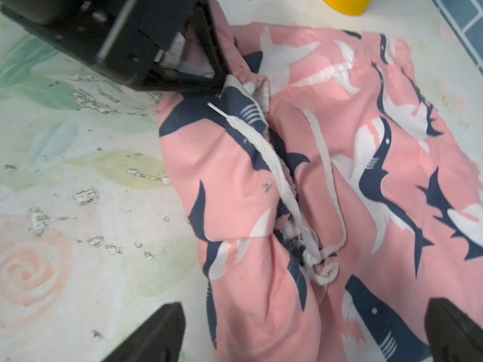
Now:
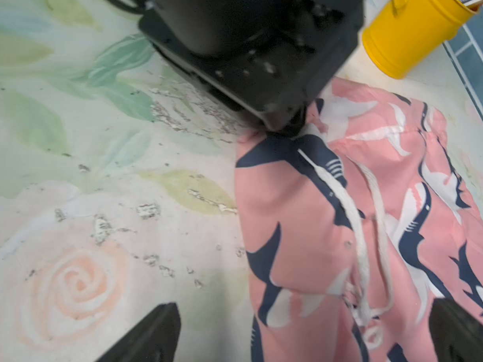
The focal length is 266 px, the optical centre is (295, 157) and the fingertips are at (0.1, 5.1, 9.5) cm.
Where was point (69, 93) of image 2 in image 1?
out of view
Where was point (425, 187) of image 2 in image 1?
[383, 121]
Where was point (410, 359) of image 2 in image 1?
[370, 287]
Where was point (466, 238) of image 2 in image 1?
[437, 165]
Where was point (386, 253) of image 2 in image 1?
[334, 191]
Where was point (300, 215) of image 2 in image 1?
[218, 168]
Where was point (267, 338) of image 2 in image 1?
[215, 290]
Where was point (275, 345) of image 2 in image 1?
[220, 295]
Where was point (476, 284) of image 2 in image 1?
[448, 207]
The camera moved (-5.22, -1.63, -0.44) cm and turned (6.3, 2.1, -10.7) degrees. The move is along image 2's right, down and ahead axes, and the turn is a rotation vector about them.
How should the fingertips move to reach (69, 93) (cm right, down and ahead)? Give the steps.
In image 1: out of view, so can't triangulate
Depth by eye: about 17.5 cm
Right of the camera: about -14.9 cm
Down from the camera: about -4.0 cm
Offset = (right, down, depth) - fingertips = (-14.9, -4.0, 17.5) - (0.1, 5.1, 9.5) = (-15.0, -9.1, 8.0) cm
Is that point where the fingertips would close? no
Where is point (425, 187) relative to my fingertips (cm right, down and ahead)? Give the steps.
In image 1: (383, 121)
Lens distortion: small
Without the rotation = (383, 121) rotated by (-6.3, -2.1, 10.7) degrees = (374, 166)
Parallax in x = 374 - 425 = -51 px
Pixels from centre = 374 - 295 = 79 px
Depth = (focal length * move right - pixels from centre * move ahead) / parallax = (266 * (-5.22) - 79 * (-0.44)) / (-51) = (-1388.52 - (-34.76)) / (-51) = -1353.76 / (-51) = 26.5 cm
Right of the camera: about 12.9 cm
Down from the camera: about 2.7 cm
Offset = (right, down, depth) - fingertips = (12.9, 2.7, 26.5) - (0.1, 5.1, 9.5) = (12.8, -2.4, 17.0) cm
Is that point where the fingertips would close? no
